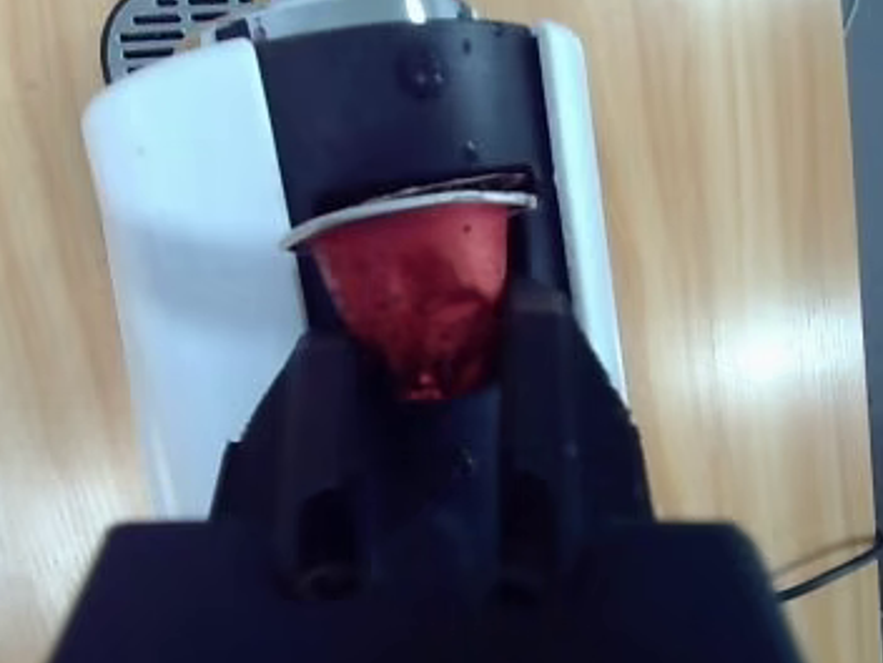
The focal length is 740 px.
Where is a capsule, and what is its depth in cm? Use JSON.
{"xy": [425, 290], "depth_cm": 10.2}
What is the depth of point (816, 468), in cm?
46.1
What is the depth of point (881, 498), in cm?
156.3
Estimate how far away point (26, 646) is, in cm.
30.5
